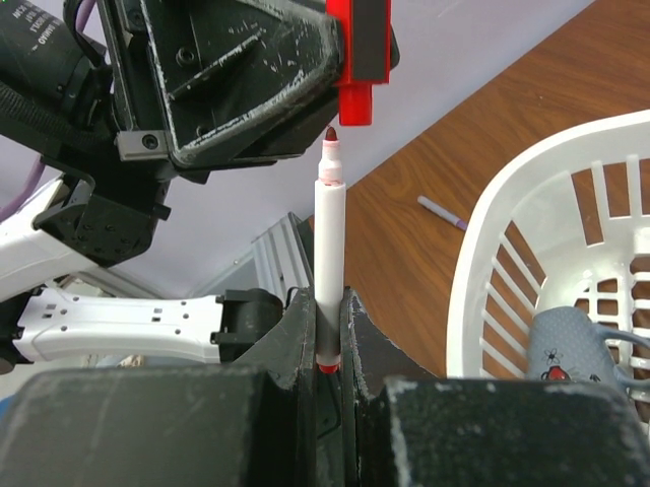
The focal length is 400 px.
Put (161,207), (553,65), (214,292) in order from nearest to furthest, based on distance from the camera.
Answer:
(161,207)
(553,65)
(214,292)

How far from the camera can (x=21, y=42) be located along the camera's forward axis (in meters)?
0.19

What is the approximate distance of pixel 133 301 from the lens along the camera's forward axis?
417 mm

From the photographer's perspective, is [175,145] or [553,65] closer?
[175,145]

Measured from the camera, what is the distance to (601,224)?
34.6cm

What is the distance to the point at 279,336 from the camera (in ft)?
0.32

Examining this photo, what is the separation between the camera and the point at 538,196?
31.8cm

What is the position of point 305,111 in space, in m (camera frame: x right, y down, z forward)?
(-0.009, -0.047, 0.134)

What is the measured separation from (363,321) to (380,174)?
562 mm

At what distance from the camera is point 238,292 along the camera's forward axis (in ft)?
1.46

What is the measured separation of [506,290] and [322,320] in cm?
28.4

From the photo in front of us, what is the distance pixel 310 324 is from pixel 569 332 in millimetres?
287

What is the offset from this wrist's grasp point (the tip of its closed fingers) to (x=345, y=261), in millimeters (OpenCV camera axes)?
(20, -1, 443)

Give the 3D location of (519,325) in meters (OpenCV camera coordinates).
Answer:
(0.160, 0.065, 0.341)

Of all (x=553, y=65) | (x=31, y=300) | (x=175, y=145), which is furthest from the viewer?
(x=553, y=65)

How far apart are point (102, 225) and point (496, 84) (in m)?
0.58

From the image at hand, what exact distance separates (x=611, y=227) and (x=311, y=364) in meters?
0.36

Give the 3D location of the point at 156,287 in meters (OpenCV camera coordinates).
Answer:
(-0.336, 0.073, 0.759)

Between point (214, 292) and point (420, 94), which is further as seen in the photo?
point (214, 292)

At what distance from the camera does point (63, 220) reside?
0.26 metres

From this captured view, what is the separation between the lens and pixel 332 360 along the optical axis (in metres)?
0.13

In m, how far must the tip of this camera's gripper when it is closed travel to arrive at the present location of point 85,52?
0.18

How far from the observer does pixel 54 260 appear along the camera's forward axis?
0.29 meters

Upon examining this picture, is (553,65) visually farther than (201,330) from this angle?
Yes

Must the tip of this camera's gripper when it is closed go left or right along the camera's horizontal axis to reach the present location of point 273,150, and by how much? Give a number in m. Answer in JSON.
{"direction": "left", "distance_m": 0.023}

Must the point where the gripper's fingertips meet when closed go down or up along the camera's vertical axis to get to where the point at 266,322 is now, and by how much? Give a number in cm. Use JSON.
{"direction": "down", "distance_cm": 6.0}

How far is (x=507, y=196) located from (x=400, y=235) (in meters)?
0.25
